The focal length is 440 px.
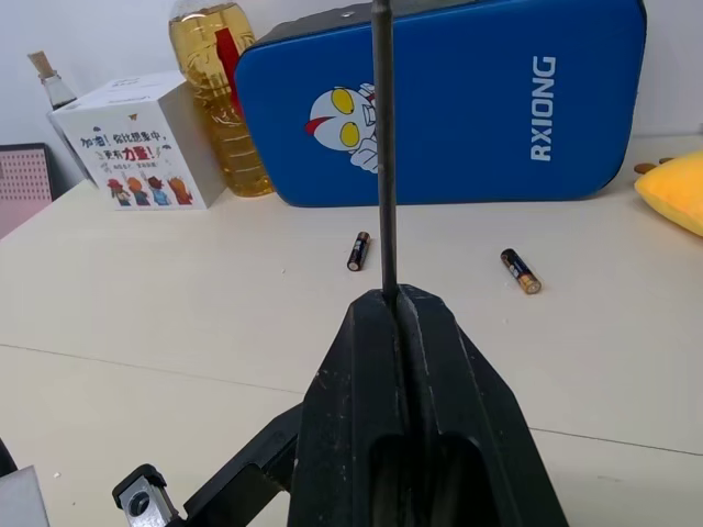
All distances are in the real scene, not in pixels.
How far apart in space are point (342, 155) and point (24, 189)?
0.761 m

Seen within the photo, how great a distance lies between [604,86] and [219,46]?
40.1cm

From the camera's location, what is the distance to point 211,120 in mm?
544

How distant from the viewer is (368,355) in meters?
0.069

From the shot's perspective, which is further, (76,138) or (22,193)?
(22,193)

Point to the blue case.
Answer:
(461, 109)

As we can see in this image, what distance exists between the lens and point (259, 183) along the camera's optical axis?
580 mm

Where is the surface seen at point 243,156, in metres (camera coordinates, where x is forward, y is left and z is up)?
(0.558, 0.134, 0.137)

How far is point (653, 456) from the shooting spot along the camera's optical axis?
0.803 ft

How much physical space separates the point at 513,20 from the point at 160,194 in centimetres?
47.8

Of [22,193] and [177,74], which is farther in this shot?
[22,193]

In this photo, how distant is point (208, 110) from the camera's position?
0.538 meters

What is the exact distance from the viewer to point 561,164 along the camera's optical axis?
1.377 ft

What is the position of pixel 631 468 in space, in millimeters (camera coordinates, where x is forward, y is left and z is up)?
(243, -161, -118)

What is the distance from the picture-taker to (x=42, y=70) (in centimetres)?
64.0

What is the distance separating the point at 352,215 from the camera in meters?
0.508

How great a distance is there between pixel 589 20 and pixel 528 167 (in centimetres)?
13.4

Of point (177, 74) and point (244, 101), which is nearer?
point (244, 101)
